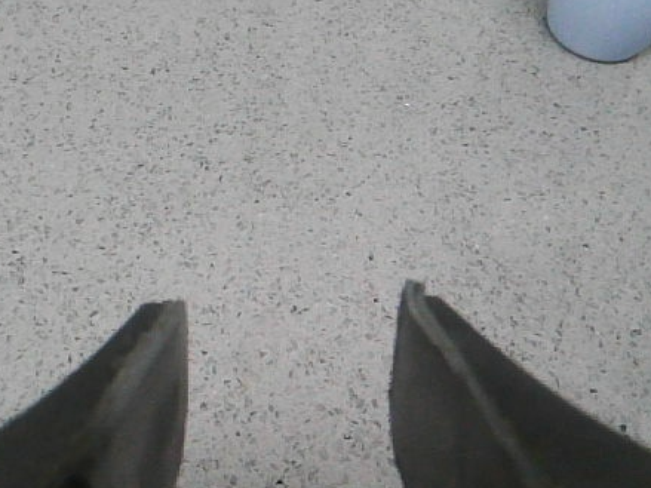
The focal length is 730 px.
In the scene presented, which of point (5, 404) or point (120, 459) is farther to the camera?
point (5, 404)

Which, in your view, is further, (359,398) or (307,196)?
(307,196)

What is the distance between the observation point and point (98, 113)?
1.087 feet

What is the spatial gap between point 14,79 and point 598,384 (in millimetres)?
288

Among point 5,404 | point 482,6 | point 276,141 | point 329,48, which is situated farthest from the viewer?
point 482,6

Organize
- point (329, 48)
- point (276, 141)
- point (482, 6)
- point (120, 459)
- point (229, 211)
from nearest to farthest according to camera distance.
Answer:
point (120, 459) → point (229, 211) → point (276, 141) → point (329, 48) → point (482, 6)

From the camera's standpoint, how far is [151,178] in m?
0.316

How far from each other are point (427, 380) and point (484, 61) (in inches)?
11.93

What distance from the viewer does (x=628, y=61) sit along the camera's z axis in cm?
38.8

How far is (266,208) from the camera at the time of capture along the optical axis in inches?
12.37

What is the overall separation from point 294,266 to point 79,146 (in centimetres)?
11.3

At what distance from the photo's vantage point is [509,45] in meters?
0.385

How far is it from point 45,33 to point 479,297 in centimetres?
24.5

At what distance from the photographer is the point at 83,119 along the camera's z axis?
328mm

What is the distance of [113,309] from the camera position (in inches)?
11.13

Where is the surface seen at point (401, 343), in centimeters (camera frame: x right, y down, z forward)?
(1.2, 1.6, 11.8)

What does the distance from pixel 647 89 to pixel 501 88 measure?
0.249 feet

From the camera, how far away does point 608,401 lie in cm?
28.7

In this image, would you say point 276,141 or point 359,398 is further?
point 276,141

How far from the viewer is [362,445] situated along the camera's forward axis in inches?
10.54

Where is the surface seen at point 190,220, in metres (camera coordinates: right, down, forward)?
(-0.057, -0.010, 0.307)

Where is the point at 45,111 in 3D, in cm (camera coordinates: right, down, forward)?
(-13.0, -6.1, 32.8)

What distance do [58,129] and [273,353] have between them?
14.4 centimetres
